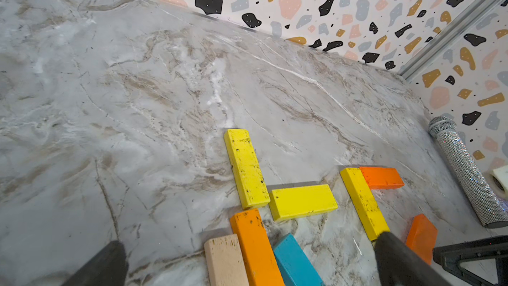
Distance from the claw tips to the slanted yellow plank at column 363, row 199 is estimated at 0.29 meters.
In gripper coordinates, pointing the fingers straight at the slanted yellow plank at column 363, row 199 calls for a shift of 0.16 meters right and 0.15 meters down.
